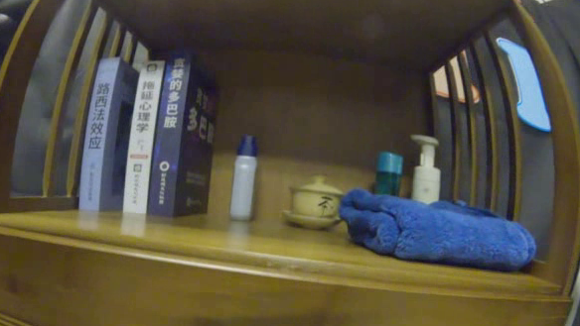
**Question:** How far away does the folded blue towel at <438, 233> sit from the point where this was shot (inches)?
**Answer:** Approximately 9.4 in

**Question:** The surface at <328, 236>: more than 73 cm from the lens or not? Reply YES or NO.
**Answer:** NO

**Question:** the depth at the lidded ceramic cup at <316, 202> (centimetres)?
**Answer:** Approximately 43.1 cm

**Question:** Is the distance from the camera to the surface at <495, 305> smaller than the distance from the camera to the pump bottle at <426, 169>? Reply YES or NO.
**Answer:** YES

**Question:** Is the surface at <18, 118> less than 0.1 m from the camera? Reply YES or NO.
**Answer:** NO

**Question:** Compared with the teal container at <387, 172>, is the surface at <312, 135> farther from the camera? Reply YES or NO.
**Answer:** YES

